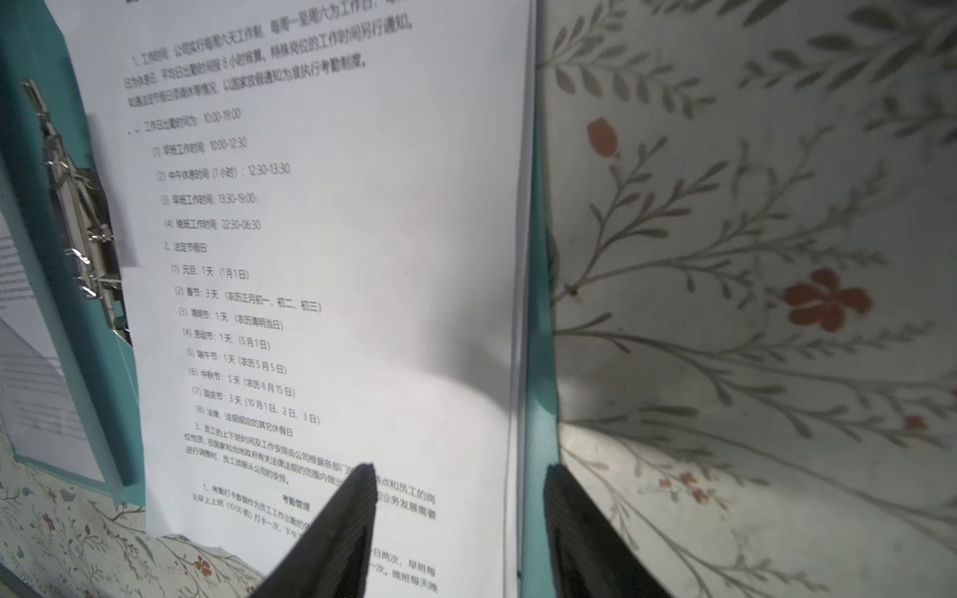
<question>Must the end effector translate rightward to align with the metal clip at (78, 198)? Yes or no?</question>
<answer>no</answer>
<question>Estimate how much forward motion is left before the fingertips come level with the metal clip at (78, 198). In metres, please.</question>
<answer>0.097 m</answer>
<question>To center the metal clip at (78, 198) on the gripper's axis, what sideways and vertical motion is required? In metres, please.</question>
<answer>left 0.176 m, up 0.054 m</answer>
